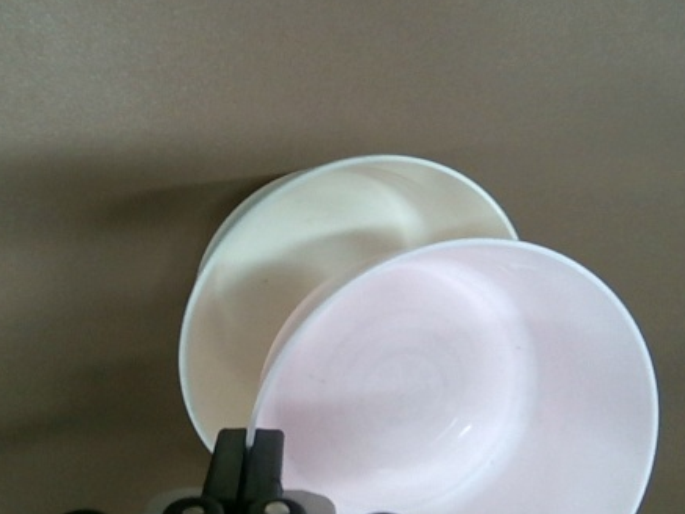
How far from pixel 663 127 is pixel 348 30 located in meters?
0.158

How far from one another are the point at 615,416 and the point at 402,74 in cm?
13.4

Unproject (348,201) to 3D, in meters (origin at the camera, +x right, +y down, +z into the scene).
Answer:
(0.002, -0.021, 0.225)

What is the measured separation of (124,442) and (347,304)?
0.323 ft

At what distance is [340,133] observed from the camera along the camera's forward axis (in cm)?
22.2

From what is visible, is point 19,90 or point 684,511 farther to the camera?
point 684,511

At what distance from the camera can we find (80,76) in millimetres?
184

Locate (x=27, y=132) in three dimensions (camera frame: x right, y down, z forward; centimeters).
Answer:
(-9.9, -3.9, 18.1)

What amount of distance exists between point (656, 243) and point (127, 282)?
23.9cm

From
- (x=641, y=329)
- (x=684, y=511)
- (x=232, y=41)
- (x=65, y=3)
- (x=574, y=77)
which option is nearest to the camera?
(x=65, y=3)

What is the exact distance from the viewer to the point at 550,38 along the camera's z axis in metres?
0.248

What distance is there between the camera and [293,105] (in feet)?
0.698

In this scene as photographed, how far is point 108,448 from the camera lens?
8.50 inches

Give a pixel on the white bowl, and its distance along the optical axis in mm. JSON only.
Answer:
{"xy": [300, 270], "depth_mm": 225}

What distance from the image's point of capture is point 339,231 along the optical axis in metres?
0.227

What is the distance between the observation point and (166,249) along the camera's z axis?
20.7cm

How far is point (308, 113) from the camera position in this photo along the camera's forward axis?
0.216 metres

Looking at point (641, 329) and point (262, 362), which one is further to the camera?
point (641, 329)
